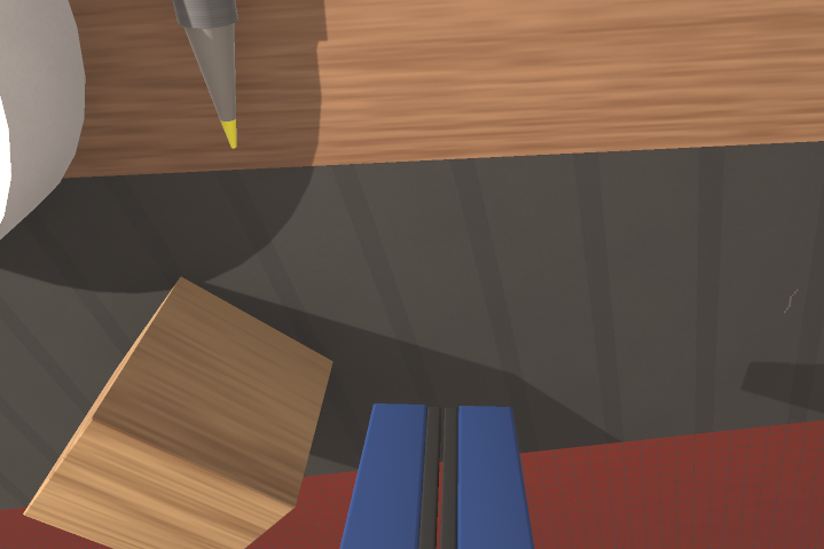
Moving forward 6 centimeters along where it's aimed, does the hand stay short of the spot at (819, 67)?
No

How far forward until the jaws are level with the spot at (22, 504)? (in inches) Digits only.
1.9

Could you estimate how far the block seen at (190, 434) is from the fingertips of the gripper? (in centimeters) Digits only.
5.2

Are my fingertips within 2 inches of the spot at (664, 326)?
No

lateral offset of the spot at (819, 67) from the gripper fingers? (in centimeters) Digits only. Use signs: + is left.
-6.7

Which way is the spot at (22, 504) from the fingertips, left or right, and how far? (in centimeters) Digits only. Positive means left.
+14.4

